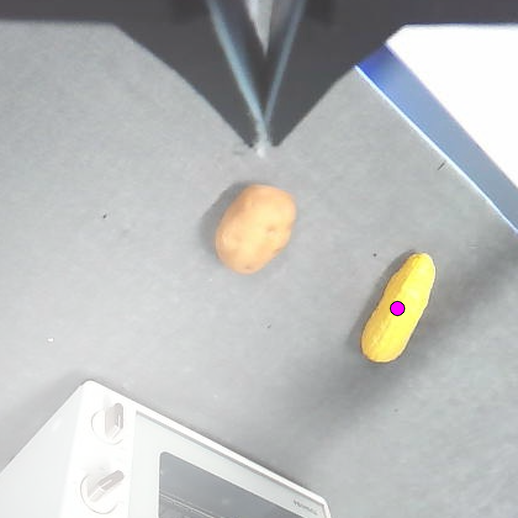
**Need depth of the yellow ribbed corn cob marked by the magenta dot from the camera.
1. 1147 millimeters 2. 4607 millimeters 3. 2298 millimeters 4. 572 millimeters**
4.

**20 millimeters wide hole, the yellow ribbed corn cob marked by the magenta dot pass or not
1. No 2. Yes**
1.

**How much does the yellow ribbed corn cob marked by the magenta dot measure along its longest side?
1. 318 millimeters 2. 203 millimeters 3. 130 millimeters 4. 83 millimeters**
3.

